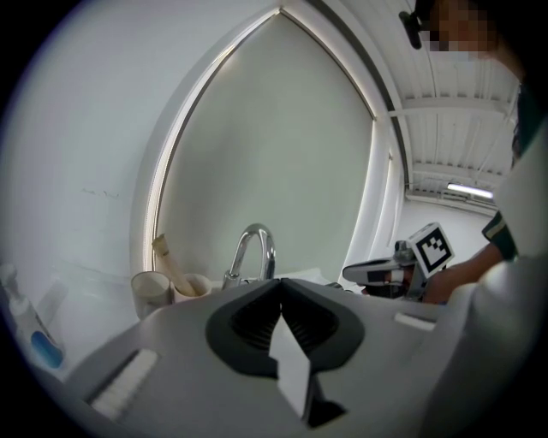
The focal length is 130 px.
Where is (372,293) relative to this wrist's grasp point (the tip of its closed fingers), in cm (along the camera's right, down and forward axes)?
(17.6, 9.0, 7.7)

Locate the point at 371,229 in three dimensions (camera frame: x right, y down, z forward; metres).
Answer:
(0.980, 0.124, 1.129)

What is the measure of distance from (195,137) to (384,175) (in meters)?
1.627

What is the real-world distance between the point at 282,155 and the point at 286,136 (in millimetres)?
102

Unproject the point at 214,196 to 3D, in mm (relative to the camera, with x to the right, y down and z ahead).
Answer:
(-216, -77, 437)

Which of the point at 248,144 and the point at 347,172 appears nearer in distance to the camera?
the point at 248,144

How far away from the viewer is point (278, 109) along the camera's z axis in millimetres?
504

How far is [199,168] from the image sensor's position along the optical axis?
1.278 ft

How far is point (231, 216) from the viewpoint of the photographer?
487mm

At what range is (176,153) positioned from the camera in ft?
1.104

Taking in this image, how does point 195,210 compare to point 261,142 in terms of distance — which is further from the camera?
point 261,142

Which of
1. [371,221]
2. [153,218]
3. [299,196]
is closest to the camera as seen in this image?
[153,218]

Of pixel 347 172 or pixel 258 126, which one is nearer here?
pixel 258 126

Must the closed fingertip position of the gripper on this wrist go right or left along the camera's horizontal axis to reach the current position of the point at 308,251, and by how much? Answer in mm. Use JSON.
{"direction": "right", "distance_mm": 216}

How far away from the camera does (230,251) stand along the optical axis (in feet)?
1.666

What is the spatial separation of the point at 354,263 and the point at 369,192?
0.772 meters

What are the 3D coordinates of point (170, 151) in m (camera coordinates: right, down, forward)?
(-0.333, -0.212, 0.322)

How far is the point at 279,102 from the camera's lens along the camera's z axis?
498mm

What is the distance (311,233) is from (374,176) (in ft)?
3.542

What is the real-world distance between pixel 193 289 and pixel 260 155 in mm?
520

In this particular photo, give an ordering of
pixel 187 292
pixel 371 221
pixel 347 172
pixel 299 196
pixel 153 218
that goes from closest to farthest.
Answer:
pixel 187 292 < pixel 153 218 < pixel 299 196 < pixel 347 172 < pixel 371 221

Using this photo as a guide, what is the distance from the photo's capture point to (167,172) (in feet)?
1.085

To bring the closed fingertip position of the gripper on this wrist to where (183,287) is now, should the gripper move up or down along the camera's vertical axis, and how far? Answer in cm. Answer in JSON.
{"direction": "down", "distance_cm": 8.6}

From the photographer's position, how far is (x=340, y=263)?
3.895ft

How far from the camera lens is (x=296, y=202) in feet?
2.197

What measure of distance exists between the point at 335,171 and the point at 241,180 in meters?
0.684

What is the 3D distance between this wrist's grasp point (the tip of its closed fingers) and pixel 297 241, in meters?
0.640
